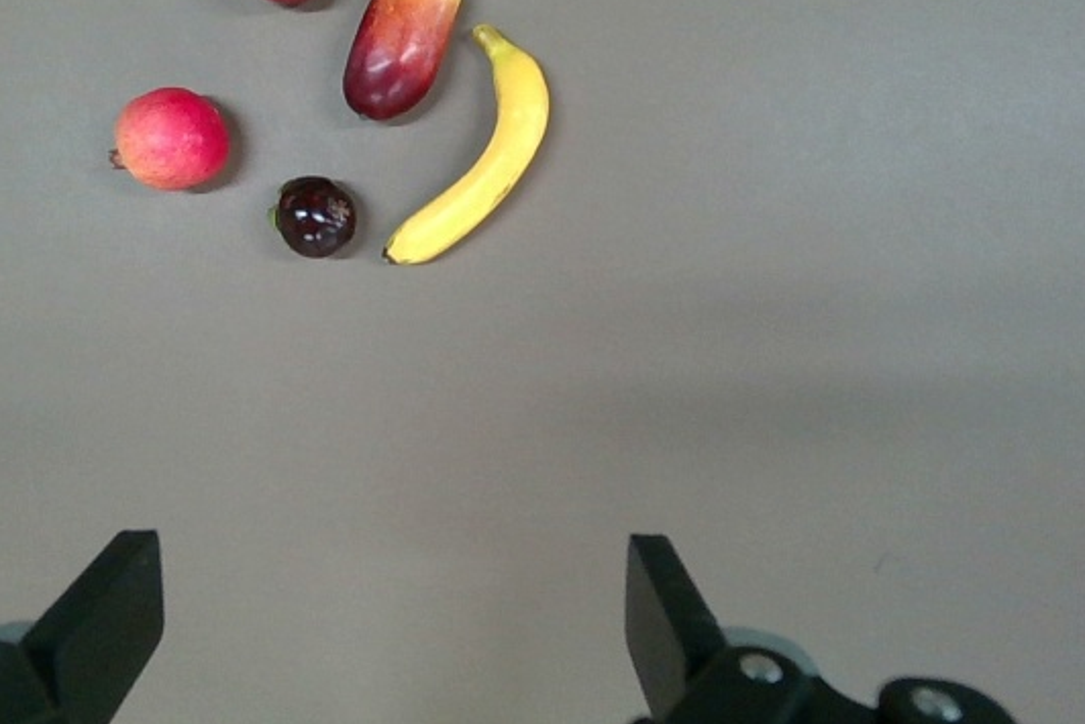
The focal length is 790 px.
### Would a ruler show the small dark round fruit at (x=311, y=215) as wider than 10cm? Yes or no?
No

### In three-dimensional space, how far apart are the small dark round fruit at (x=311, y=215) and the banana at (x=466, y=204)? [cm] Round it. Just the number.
11

